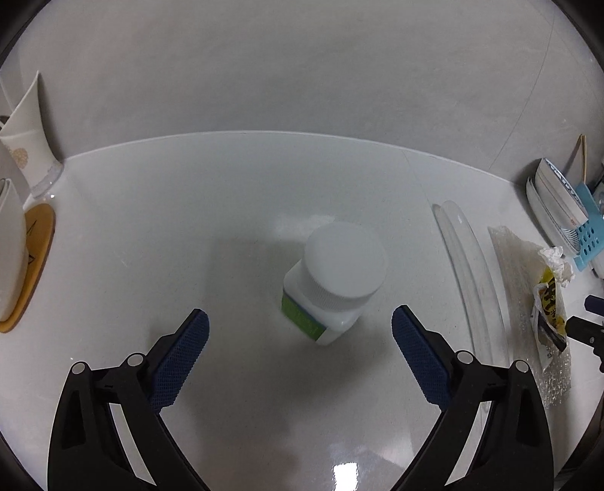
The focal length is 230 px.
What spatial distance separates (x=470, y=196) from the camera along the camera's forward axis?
24.8 centimetres

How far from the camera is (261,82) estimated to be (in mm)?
206

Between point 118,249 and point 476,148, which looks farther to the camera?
point 476,148

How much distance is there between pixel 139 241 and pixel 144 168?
0.107m

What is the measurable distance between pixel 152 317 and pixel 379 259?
14.4cm

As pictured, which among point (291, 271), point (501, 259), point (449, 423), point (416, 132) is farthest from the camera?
point (416, 132)

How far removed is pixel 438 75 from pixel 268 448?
37.3 cm

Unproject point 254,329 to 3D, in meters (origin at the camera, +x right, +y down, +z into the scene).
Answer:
(-0.029, 0.052, 0.136)

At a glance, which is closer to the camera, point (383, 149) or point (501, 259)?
point (501, 259)

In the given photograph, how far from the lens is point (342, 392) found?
119 mm

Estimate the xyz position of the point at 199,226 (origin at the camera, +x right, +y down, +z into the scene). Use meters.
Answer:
(-0.082, -0.015, 0.174)

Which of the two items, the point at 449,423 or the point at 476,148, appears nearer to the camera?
the point at 449,423

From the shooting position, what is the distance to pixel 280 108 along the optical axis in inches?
9.28

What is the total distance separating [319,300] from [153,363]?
7.1 cm

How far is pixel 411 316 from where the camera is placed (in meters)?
0.096

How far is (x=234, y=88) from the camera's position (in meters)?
0.209

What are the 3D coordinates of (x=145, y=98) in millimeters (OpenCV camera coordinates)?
(-188, -178, 193)

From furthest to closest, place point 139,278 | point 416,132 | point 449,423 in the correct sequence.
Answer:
point 416,132
point 139,278
point 449,423

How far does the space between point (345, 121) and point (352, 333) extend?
0.236m

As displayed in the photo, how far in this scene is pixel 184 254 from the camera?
0.522ft

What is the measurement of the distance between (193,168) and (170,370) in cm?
20.2

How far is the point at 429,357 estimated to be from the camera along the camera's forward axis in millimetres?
72

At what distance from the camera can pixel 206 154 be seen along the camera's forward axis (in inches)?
8.95
